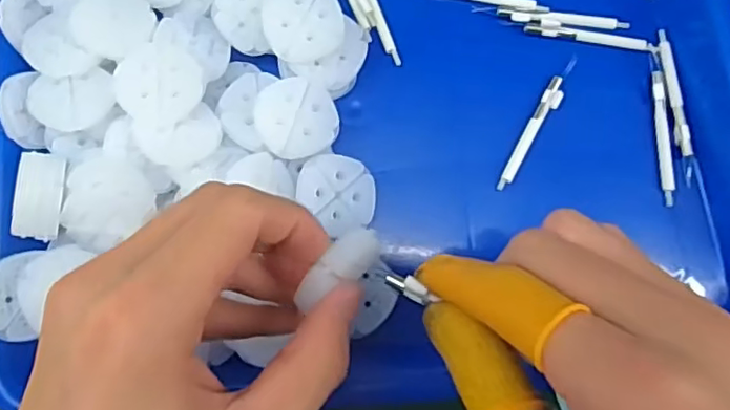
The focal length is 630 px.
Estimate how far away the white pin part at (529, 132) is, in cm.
28.0
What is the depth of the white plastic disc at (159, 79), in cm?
26.5
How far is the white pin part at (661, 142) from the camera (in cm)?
27.9
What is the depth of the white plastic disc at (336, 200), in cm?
27.2
